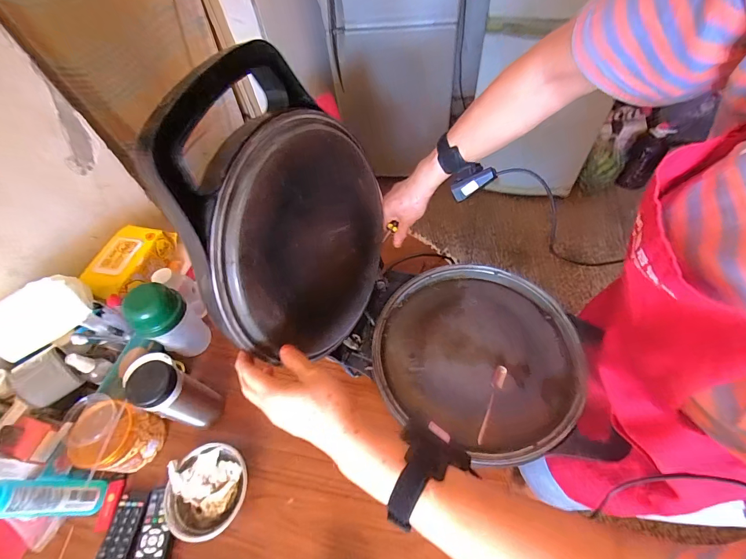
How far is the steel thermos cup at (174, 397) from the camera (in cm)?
55.5
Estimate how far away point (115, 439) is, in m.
0.52
